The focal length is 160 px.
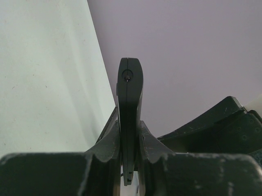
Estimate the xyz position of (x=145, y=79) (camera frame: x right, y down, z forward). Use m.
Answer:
(0.062, -0.091, 0.731)

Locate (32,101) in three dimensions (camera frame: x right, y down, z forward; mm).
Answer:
(-169, 4, 267)

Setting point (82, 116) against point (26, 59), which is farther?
point (82, 116)

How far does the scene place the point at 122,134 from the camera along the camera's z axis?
0.098 m

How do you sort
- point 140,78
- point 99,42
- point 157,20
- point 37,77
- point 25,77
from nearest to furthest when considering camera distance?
point 140,78, point 25,77, point 37,77, point 157,20, point 99,42

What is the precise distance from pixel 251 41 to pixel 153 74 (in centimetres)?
40.1

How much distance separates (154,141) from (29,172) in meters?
0.073

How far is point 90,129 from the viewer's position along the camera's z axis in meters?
0.457

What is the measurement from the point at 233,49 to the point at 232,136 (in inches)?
23.68

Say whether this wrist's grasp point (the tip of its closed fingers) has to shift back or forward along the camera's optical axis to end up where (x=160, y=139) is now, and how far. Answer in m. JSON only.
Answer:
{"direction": "forward", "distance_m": 0.049}

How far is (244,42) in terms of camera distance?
62.5 centimetres

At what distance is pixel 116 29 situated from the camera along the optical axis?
0.668m

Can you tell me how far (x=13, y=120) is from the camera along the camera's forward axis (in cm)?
22.8

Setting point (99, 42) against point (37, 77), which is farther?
point (99, 42)

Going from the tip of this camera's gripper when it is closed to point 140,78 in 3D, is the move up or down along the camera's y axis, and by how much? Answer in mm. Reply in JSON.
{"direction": "up", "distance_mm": 29}

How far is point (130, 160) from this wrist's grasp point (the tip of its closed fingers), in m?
0.044

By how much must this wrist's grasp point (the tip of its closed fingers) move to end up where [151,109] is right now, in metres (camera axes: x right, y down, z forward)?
(0.095, 0.031, 0.631)

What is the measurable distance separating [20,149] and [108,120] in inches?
15.22

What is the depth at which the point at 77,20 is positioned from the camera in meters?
0.485

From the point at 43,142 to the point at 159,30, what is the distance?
22.88 inches

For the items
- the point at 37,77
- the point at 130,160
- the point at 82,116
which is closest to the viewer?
the point at 130,160

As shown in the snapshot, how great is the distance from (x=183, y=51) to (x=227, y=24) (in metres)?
0.184

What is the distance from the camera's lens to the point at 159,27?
64.5 cm

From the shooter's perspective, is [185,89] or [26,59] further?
[185,89]

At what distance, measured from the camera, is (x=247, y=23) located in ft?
1.971

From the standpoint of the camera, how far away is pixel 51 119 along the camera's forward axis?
1.005 feet

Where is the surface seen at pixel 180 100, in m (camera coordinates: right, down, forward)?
(0.226, 0.005, 0.747)
